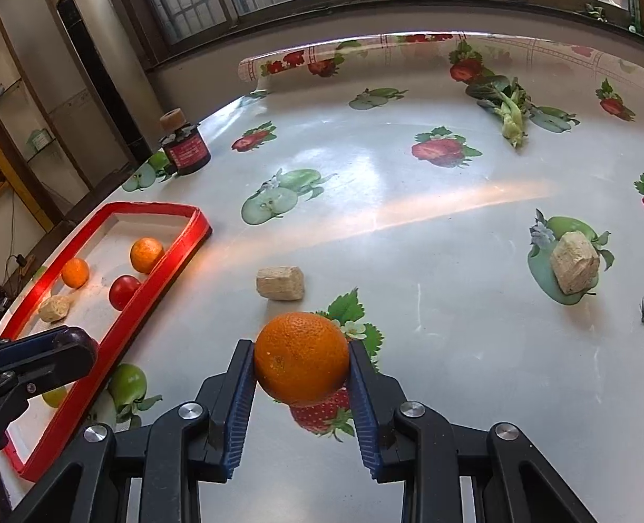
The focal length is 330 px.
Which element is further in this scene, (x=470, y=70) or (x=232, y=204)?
(x=470, y=70)

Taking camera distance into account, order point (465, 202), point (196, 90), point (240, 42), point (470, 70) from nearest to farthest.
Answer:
point (465, 202) < point (470, 70) < point (240, 42) < point (196, 90)

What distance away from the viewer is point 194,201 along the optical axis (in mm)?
361

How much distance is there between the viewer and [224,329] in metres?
0.22

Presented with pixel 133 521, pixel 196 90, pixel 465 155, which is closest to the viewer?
pixel 133 521

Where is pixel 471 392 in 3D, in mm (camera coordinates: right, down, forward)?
(82, 70, 153)

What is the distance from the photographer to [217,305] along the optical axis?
0.783ft

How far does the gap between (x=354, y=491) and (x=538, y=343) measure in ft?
0.44

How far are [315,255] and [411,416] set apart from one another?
18.2 centimetres

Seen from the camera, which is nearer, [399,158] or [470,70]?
[399,158]

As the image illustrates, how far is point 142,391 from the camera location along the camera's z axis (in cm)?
19.7

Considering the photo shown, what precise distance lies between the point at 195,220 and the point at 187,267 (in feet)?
0.14

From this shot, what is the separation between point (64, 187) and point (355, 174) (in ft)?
6.98

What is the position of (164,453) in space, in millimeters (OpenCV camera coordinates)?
(-35, 44, 58)

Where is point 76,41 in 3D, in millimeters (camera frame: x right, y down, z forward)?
(-1344, -1260, 1099)

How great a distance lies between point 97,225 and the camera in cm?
35.8

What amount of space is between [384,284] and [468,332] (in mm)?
66

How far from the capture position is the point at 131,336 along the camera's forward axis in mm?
230

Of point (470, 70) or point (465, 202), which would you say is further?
point (470, 70)

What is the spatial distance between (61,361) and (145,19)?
226.7cm

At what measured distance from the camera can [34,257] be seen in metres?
1.38

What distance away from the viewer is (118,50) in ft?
4.28

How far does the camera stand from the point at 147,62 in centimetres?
160.0
